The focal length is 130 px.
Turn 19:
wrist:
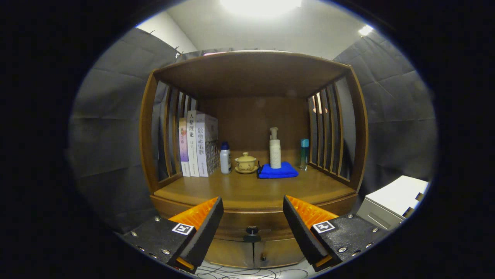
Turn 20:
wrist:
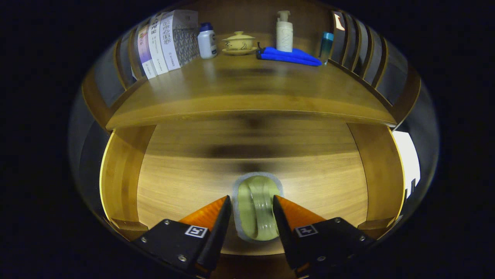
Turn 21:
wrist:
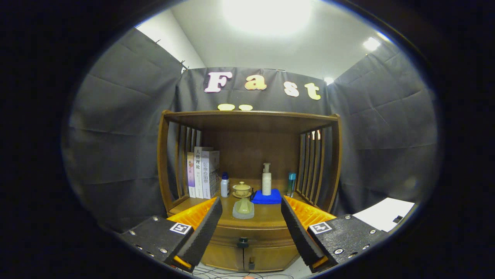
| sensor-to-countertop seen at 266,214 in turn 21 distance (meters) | 0.386 |
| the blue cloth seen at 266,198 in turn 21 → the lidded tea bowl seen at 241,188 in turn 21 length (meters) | 0.121 |
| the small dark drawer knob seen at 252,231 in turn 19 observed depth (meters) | 0.215 |
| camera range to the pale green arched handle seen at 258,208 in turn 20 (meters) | 0.130 |
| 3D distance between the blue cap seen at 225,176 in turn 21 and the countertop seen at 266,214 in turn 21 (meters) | 0.263 |
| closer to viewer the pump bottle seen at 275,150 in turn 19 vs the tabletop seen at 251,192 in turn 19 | tabletop |
